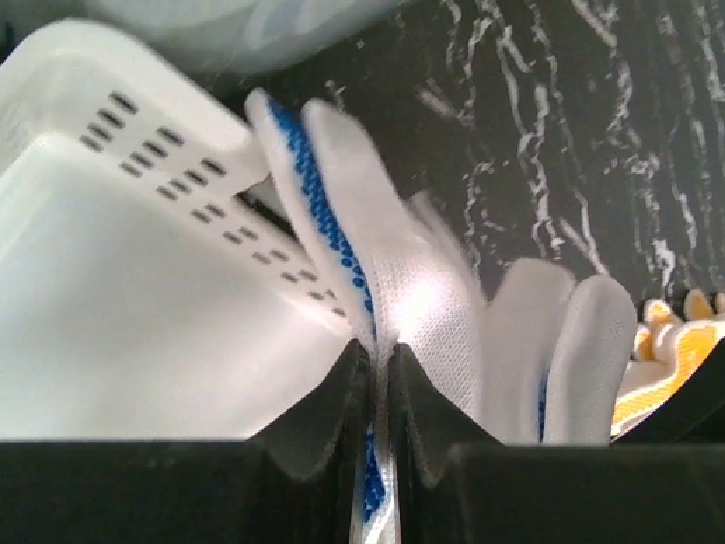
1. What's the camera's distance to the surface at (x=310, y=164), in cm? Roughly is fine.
14 centimetres
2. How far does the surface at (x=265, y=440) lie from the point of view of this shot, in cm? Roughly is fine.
8 centimetres
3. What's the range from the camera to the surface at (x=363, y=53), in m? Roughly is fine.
0.28 metres
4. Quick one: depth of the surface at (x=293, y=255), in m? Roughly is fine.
0.21 metres
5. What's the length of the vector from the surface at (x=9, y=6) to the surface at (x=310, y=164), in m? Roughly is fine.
0.10 metres
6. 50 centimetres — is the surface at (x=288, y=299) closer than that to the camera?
yes
